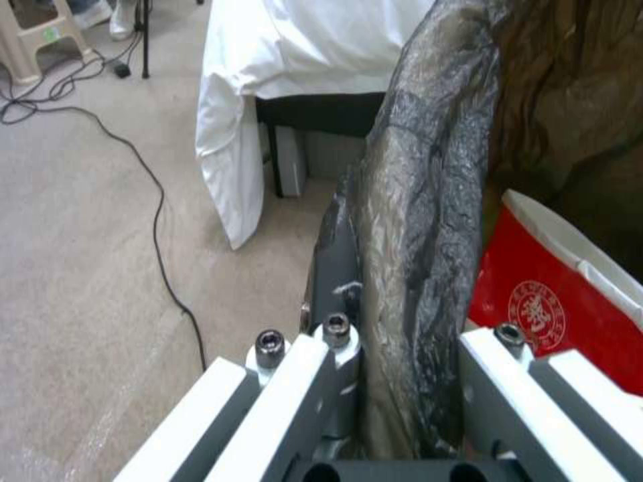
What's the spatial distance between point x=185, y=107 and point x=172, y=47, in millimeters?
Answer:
578 mm
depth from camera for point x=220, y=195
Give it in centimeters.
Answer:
71.1 cm
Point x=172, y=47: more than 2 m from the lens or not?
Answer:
no
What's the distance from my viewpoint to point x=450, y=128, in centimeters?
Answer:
12.6 cm
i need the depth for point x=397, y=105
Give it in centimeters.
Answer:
12.4 cm
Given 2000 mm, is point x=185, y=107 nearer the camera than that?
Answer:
yes
